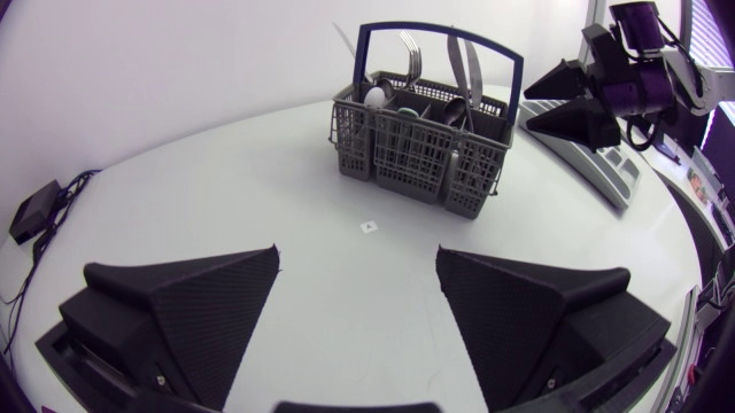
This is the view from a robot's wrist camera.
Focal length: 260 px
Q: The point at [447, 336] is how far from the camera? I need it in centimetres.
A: Around 21.0 cm.
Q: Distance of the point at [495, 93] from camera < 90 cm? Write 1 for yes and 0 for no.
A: 1
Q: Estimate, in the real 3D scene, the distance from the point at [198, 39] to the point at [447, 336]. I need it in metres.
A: Around 0.617 m.
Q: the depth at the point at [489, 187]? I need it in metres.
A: Around 0.281 m.
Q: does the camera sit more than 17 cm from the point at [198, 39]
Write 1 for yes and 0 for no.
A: 1
